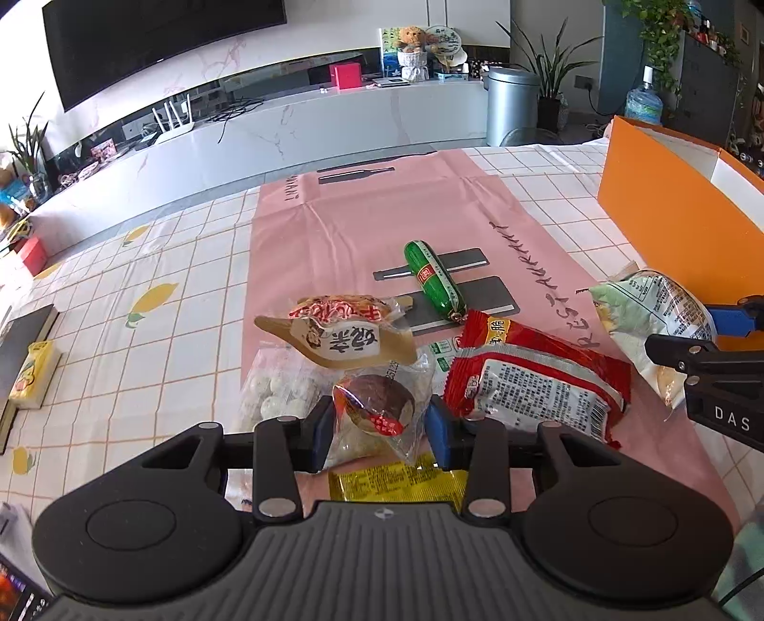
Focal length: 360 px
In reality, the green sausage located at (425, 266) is 0.9 inches wide.
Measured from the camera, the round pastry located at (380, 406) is 5.6 inches away.
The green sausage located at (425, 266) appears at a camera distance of 10.4 inches.
